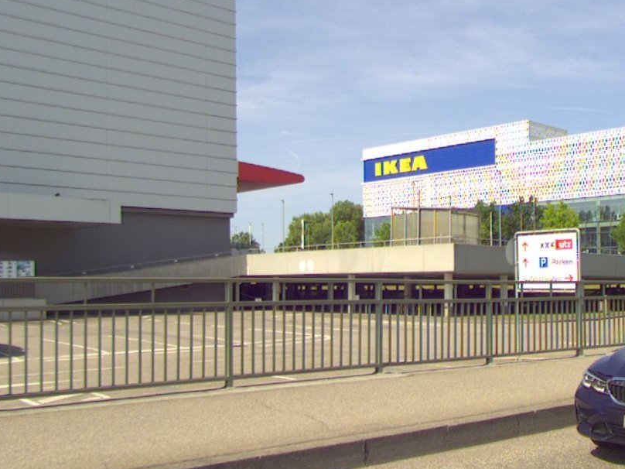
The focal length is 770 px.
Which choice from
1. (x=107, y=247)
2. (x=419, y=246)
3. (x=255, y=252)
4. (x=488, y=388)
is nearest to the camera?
(x=488, y=388)

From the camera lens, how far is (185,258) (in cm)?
4836

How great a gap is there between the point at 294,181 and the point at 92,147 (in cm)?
1457

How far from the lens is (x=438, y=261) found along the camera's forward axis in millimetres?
36554

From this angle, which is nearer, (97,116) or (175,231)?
(97,116)

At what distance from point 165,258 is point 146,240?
166 centimetres

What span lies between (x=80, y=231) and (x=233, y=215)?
1015cm

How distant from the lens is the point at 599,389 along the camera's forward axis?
645cm

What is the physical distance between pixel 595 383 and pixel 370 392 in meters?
2.57

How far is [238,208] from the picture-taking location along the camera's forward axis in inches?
1980

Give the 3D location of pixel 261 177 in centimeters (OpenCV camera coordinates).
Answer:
(-334, -362, 5163)

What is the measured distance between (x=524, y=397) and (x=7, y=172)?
38017 mm

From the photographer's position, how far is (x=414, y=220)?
3869 cm

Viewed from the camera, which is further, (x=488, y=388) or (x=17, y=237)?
(x=17, y=237)

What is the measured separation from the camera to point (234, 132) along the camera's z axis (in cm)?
5043

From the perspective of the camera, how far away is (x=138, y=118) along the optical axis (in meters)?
46.1

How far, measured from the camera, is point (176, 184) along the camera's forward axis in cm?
4749

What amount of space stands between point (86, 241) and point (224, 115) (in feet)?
39.5

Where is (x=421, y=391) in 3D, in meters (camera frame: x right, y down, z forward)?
(1.21, 1.68, 8.39)

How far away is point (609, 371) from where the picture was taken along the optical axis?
6383 mm

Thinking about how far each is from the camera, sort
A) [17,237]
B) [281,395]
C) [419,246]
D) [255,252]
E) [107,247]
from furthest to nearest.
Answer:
[255,252], [107,247], [17,237], [419,246], [281,395]

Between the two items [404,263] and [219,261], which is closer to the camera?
[404,263]

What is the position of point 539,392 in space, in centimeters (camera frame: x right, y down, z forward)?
(250, 167, 828)
